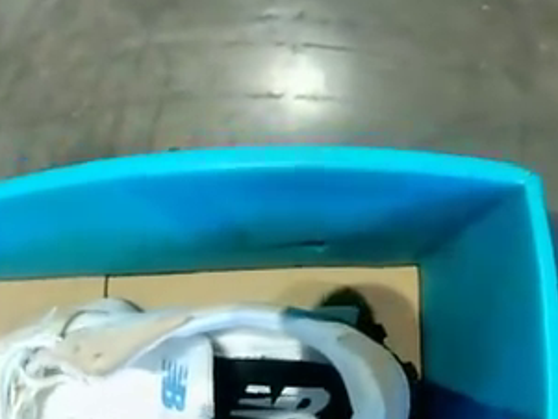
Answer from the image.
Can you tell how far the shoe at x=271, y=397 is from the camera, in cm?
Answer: 17.9 centimetres, roughly.
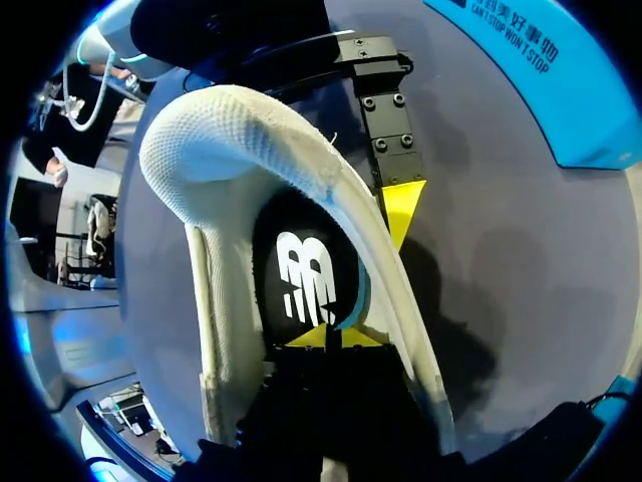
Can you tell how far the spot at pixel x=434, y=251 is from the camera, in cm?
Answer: 12.9 centimetres, roughly.
